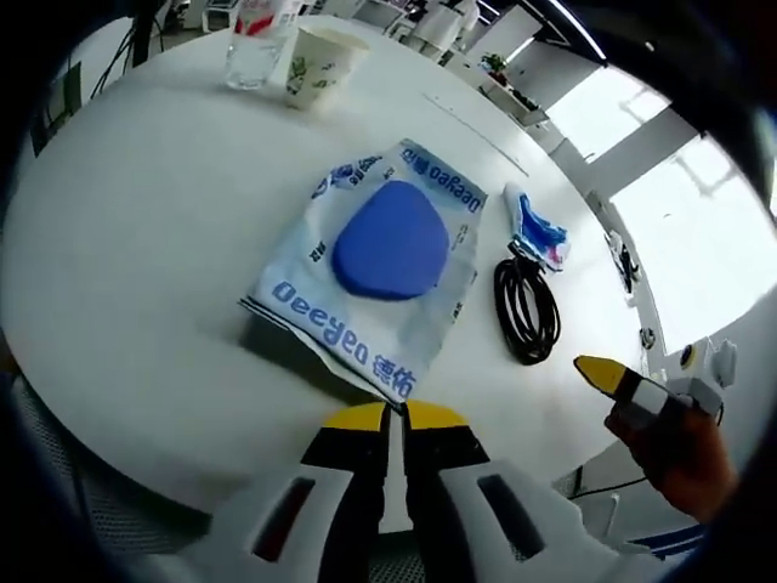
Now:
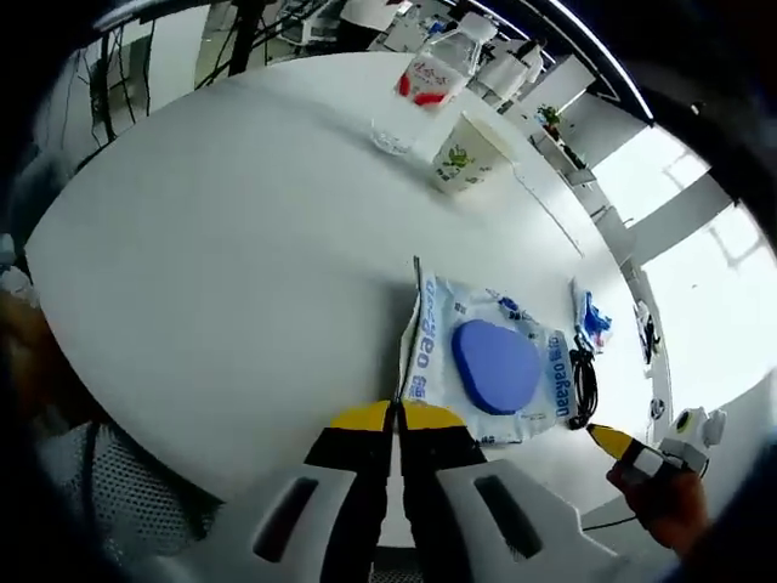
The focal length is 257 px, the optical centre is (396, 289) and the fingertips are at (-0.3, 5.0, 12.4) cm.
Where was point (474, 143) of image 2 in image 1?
[311, 48]
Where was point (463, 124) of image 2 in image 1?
[301, 37]
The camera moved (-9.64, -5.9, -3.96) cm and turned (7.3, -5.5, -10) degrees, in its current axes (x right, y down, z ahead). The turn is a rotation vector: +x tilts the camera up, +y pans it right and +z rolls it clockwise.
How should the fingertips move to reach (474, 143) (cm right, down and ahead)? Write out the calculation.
Same point in image 1: (311, 48)
Lens distortion: too large to triangulate
Depth ≈ 20.2 cm
Right of the camera ≈ 7.2 cm
Down from the camera ≈ -13.4 cm
From the fingertips = (right, down, depth) − fingertips = (7.2, -13.4, 20.2) − (-0.3, 5.0, 12.4) = (7.5, -18.4, 7.8) cm
Is that point where the fingertips would close? no
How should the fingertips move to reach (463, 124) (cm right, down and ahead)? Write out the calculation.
Same point in image 1: (301, 37)
Lens distortion: too large to triangulate
Depth ≈ 20.0 cm
Right of the camera ≈ 6.3 cm
Down from the camera ≈ -15.5 cm
From the fingertips = (right, down, depth) − fingertips = (6.3, -15.5, 20.0) − (-0.3, 5.0, 12.4) = (6.6, -20.5, 7.6) cm
Is that point where the fingertips would close? no
